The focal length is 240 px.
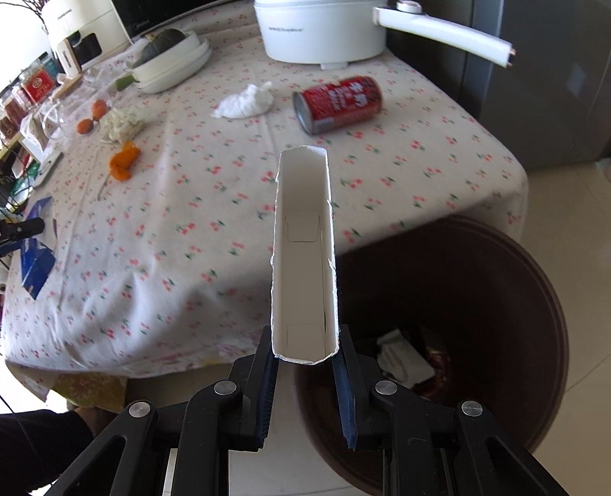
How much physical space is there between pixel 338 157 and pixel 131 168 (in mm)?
286

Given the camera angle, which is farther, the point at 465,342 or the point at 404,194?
the point at 465,342

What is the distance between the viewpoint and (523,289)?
19.9 cm

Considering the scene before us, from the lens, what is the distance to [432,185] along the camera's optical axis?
215mm

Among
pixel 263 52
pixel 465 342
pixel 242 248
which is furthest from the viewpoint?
pixel 263 52

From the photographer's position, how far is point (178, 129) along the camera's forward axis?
0.320 m

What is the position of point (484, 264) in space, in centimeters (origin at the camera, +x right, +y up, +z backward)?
(18.5, -1.1, -23.4)

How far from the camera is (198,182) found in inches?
9.82

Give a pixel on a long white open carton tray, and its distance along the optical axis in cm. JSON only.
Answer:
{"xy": [304, 247], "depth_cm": 10.6}

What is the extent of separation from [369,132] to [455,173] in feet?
0.325

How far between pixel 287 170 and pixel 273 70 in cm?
38.6

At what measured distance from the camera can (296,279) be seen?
100 mm

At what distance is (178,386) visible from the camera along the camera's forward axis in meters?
0.448

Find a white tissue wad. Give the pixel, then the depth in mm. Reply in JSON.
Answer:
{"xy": [246, 103], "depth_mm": 291}

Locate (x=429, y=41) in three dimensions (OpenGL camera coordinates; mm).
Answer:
(261, 446, -384)

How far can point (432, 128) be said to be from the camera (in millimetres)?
255

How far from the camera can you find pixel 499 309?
9.41 inches

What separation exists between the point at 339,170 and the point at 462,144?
0.476 feet

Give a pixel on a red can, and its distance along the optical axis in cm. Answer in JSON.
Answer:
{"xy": [337, 103], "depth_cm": 23.7}

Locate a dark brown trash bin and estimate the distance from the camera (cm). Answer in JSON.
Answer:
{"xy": [496, 305], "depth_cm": 24.3}

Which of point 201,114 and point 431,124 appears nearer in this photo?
point 431,124
